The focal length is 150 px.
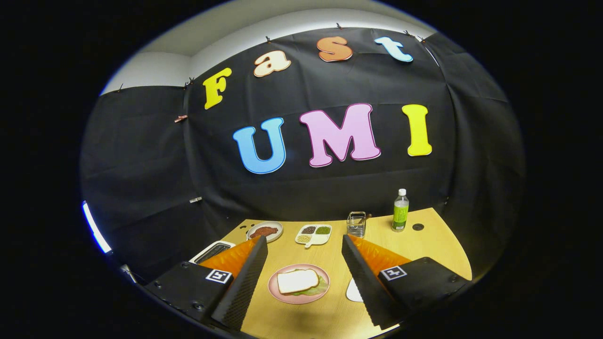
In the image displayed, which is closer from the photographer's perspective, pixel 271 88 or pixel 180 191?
pixel 271 88

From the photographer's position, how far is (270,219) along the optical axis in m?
0.951

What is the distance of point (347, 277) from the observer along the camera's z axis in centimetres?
37.7

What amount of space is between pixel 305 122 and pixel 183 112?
1.048 m

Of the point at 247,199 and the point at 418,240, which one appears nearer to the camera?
the point at 418,240

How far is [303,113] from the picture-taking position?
2.221 ft

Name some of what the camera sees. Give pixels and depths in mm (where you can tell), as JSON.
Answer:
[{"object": "white tray", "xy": [353, 291]}, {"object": "toaster", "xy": [212, 251], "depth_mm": 394}, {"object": "leafy greens", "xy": [316, 288], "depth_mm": 337}, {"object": "wooden table", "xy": [424, 245], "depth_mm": 383}, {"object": "small wire basket", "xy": [356, 223]}, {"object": "pink plate", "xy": [282, 297]}]

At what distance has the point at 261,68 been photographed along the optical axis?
0.640 meters

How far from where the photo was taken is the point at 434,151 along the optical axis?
21.76 inches

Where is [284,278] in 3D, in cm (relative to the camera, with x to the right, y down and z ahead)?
(-6.7, 38.5, 39.0)

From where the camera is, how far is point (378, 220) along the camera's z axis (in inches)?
26.34

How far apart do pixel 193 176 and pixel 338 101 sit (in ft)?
3.737

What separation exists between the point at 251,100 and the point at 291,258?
2.981 ft

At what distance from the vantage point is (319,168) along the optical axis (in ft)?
2.449

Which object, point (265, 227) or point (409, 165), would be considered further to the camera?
point (265, 227)

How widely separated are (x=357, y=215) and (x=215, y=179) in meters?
0.943

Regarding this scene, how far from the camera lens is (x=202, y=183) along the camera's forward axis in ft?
3.221

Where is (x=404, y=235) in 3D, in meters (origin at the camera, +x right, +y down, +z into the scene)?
(0.405, 0.279, 0.490)
